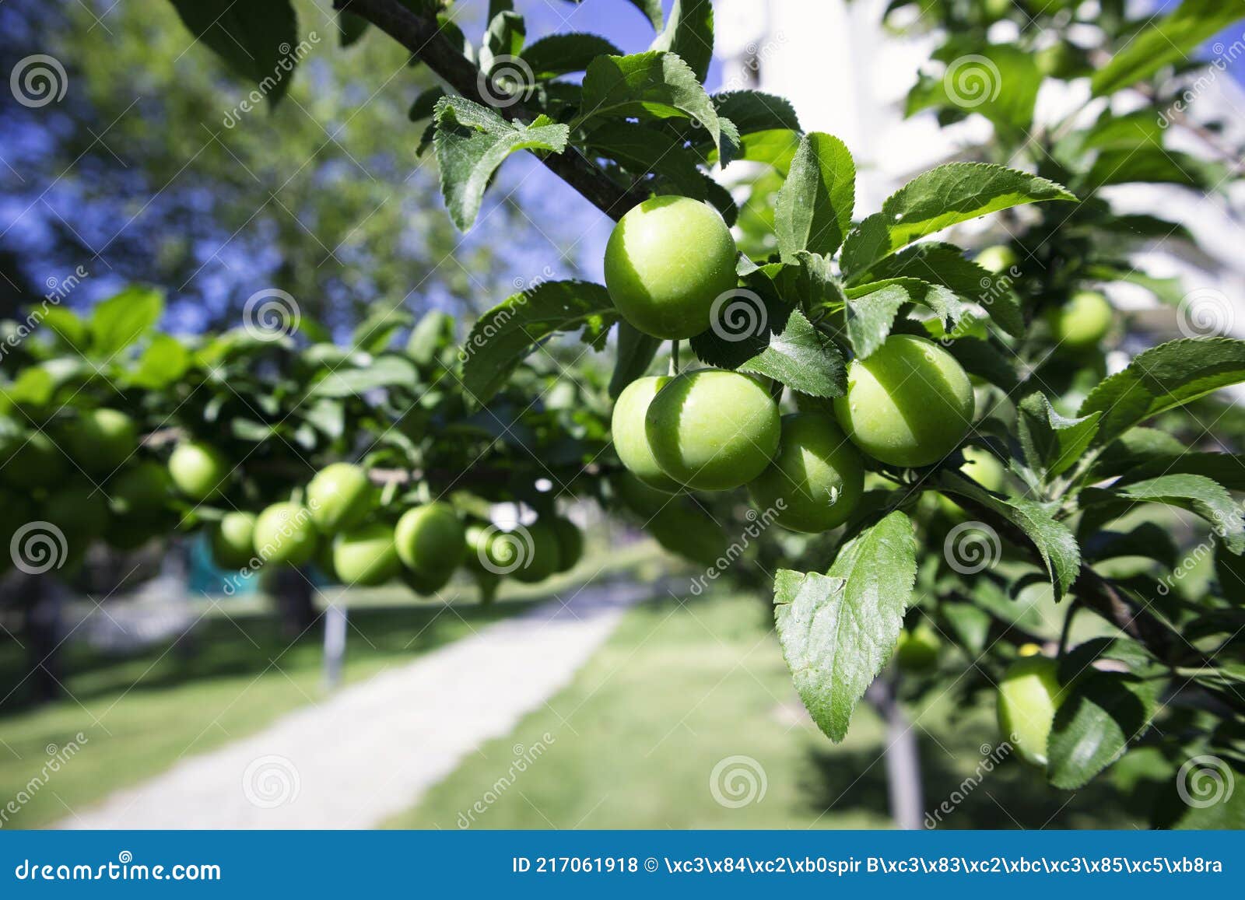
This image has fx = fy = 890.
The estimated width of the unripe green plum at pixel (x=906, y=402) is 34 millimeters.
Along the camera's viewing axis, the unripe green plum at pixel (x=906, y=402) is 215 millimeters out.
